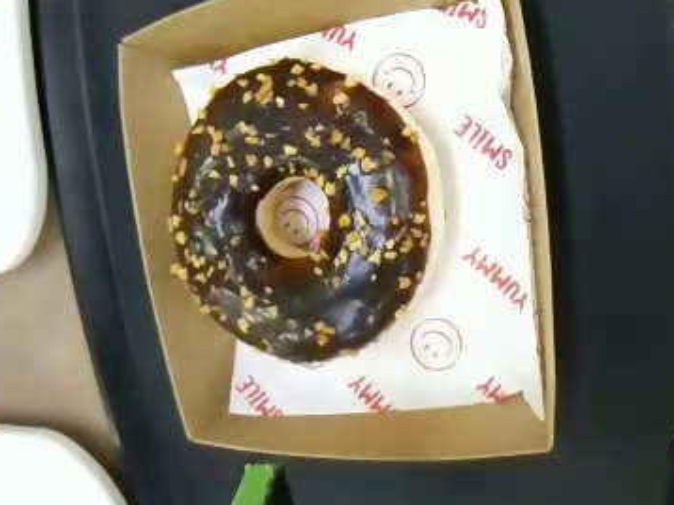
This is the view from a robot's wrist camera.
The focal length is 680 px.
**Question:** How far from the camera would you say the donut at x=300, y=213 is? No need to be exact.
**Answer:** The depth is 0.22 m.

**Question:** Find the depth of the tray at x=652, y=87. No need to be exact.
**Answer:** 0.19 m or so.

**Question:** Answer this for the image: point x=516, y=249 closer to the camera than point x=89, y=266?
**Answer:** yes

